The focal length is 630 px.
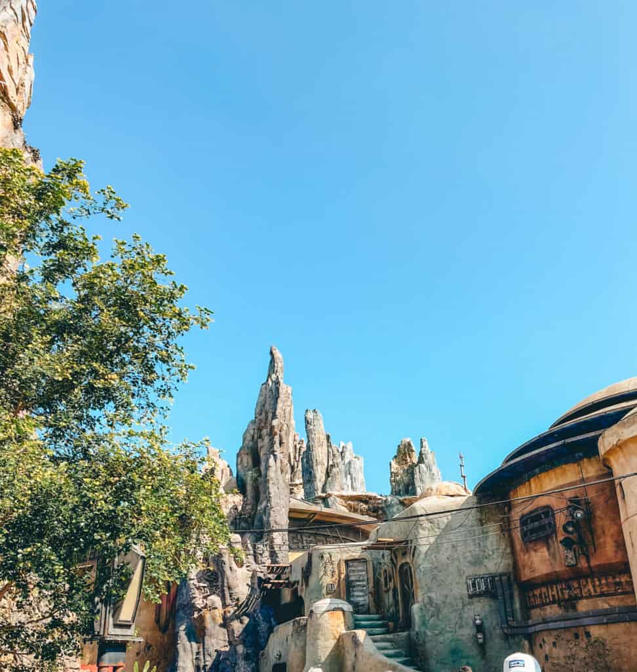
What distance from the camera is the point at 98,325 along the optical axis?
16.1 metres

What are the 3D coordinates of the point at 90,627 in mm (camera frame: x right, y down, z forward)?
(-4752, 6047, 13031)

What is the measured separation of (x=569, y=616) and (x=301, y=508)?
29.9 m

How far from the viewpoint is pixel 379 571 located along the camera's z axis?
30.7 meters

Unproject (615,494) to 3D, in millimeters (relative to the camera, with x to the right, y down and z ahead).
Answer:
(8756, 4663, 18453)

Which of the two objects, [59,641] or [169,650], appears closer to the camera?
[59,641]

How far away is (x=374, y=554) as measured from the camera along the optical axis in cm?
3138

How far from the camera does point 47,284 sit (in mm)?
15766

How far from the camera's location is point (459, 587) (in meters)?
24.0

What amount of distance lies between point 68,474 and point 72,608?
9.42 feet

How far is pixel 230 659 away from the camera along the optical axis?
36.6 metres

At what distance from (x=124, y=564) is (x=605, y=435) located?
14.5 meters

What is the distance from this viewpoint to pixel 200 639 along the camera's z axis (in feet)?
123

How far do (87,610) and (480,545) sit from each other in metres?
15.4

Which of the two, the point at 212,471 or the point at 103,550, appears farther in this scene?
the point at 212,471

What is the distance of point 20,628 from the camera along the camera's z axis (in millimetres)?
14023

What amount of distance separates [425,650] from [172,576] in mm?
12379

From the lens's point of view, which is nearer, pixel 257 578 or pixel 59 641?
pixel 59 641

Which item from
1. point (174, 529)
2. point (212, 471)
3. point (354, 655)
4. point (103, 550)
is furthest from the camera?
point (354, 655)

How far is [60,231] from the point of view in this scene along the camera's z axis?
1647 cm

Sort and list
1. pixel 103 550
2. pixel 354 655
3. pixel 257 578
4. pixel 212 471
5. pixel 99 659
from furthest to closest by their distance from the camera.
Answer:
pixel 257 578
pixel 354 655
pixel 212 471
pixel 103 550
pixel 99 659

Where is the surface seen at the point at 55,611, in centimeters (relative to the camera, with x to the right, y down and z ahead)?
(-587, 613, 1397)

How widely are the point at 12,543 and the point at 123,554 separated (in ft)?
19.7
